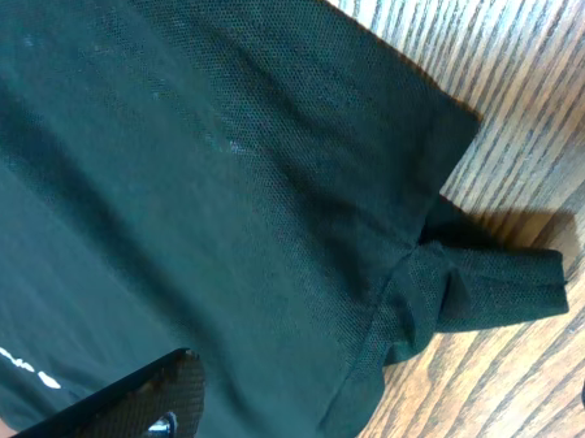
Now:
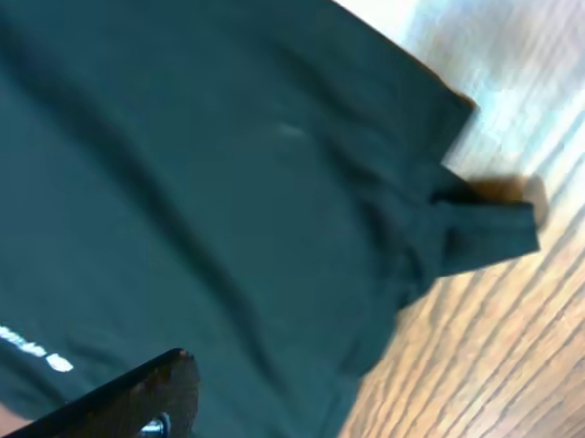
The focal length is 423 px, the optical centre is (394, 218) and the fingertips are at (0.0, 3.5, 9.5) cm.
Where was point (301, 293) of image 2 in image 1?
[273, 338]
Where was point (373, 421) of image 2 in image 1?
out of view
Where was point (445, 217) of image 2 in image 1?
[440, 261]
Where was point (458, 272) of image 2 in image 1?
[458, 330]
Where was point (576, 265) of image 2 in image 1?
out of view
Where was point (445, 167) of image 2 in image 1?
[440, 196]
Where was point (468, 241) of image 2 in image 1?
[471, 292]
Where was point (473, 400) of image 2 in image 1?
out of view
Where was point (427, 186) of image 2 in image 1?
[414, 220]
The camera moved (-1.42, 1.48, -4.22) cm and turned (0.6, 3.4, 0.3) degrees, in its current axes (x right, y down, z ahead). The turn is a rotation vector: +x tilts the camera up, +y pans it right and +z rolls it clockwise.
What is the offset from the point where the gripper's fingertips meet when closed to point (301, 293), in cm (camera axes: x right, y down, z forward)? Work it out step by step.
Match in image 1: (273, 338)
Lens distortion: small
With the camera's turn undone = (273, 338) rotated by (-0.6, -3.4, -0.3) degrees = (246, 346)
Shift in x = 246 - 301 = -55 px
Pixels from centre = 246 - 394 = -148 px
Depth = (focal length · move right - pixels from centre · move ahead) / shift = (423 · (-1.42) - (-148) · (-4.22)) / (-55) = (-600.66 - 624.56) / (-55) = -1225.22 / (-55) = 22.3 cm
Right of the camera = (x - centre x) · depth / focal length = (301 - 394) · 22.3 / 423 = -4.9 cm
Down from the camera = (y - centre y) · depth / focal length = (293 - 218) · 22.3 / 423 = 4.0 cm
From the fingertips = (right, down, depth) - fingertips = (-4.9, 4.0, 22.3) - (0.0, 3.5, 9.5) = (-4.9, 0.5, 12.8) cm
Is that point where the fingertips would close? no
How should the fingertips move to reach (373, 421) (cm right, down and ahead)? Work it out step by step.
Match in image 1: out of view, so can't triangulate
Estimated depth ≈ 29.1 cm
Right of the camera = (x - centre x) · depth / focal length = (373 - 394) · 29.1 / 423 = -1.4 cm
Down from the camera = (y - centre y) · depth / focal length = (421 - 218) · 29.1 / 423 = 14.0 cm
From the fingertips = (right, down, depth) - fingertips = (-1.4, 14.0, 29.1) - (0.0, 3.5, 9.5) = (-1.4, 10.5, 19.6) cm
Is that point where the fingertips would close? no
